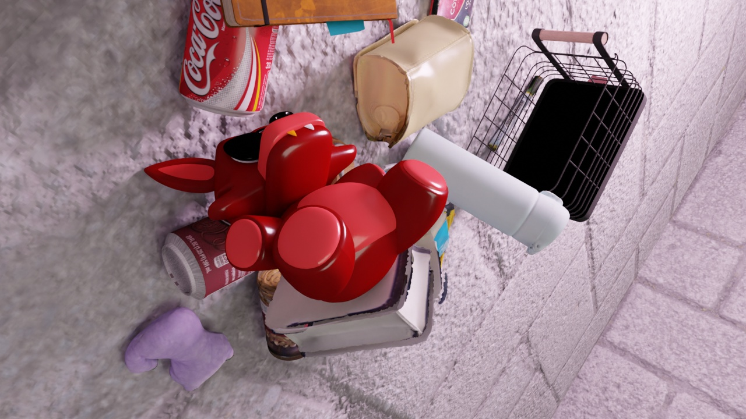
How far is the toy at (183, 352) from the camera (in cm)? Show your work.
Opposite edges: (132, 372), (195, 313)
Physical size ≈ 8.2 cm
Size in the image = √((195 − 132)² + (372 − 313)²) = 86 px
Focal length ≈ 530 px
Distance from the camera = focal length × physical size ÷ size in the image = 530 × 8.2 ÷ 86 = 50.5 cm
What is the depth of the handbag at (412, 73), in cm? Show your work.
Opposite edges: (356, 110), (472, 41)
Physical size ≈ 14.6 cm
Size in the image = √((472 − 356)² + (110 − 41)²) = 135 px
Distance from the camera = focal length × physical size ÷ size in the image = 530 × 14.6 ÷ 135 = 57.3 cm
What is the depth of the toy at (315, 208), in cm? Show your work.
Opposite edges: (145, 168), (386, 273)
Physical size ≈ 20.7 cm
Size in the image = √((386 − 145)² + (273 − 168)²) = 263 px
Distance from the camera = focal length × physical size ÷ size in the image = 530 × 20.7 ÷ 263 = 41.7 cm
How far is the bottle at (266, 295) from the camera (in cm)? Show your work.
Opposite edges: (262, 271), (288, 360)
Physical size ≈ 10.3 cm
Size in the image = √((288 − 262)² + (360 − 271)²) = 93 px
Distance from the camera = focal length × physical size ÷ size in the image = 530 × 10.3 ÷ 93 = 58.7 cm
